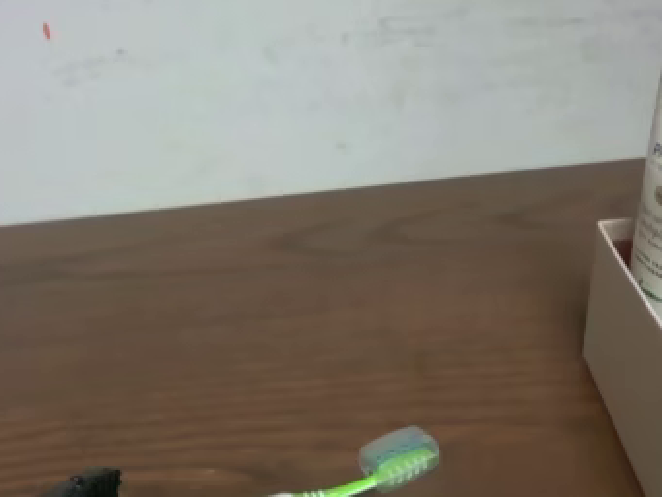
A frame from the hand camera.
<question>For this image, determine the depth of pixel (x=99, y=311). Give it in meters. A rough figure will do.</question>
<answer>approximately 0.48 m</answer>
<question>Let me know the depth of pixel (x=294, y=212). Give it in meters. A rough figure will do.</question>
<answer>approximately 0.60 m</answer>
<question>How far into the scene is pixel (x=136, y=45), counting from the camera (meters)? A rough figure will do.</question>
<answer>approximately 0.56 m</answer>
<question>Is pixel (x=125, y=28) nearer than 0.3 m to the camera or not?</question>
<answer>no</answer>
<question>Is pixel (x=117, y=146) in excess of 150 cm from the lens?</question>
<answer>no</answer>
